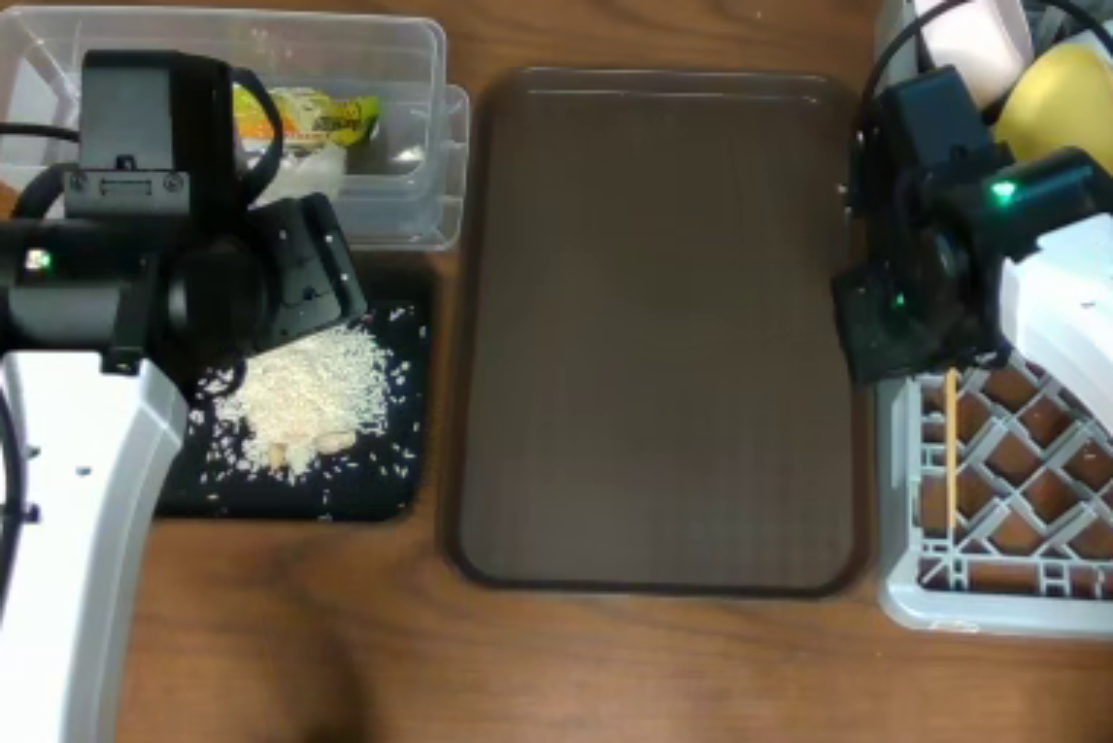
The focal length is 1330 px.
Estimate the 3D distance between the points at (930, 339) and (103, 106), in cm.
43.1
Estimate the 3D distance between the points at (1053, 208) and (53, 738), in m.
0.440
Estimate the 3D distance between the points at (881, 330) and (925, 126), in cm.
14.5
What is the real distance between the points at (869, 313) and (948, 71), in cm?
15.6
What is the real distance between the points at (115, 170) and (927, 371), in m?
0.455
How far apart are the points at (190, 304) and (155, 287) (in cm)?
2.2
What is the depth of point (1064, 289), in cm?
55.0
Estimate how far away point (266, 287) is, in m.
0.629
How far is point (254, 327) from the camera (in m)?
0.628
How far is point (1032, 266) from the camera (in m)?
0.560
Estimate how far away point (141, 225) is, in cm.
49.1
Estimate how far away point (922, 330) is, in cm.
71.9
